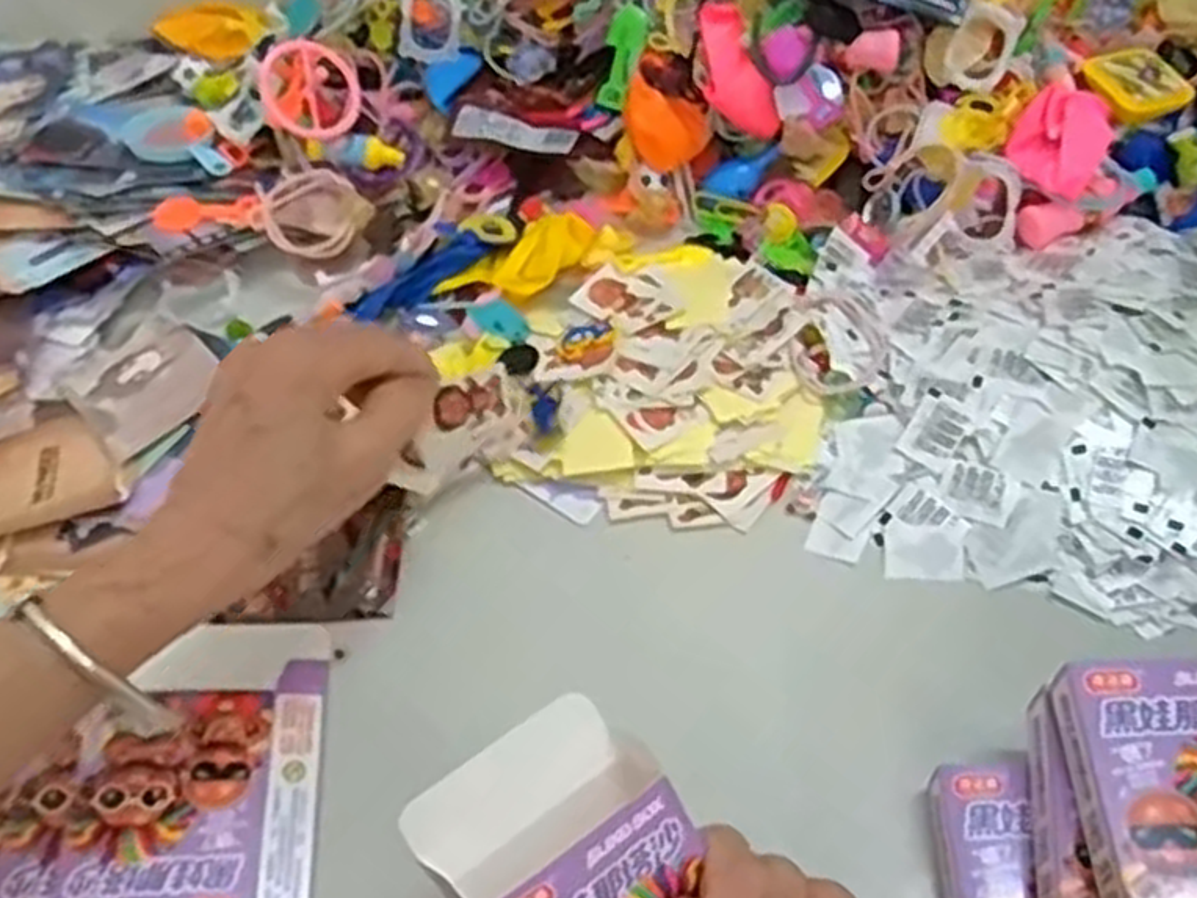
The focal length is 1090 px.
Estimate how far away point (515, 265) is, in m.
0.525
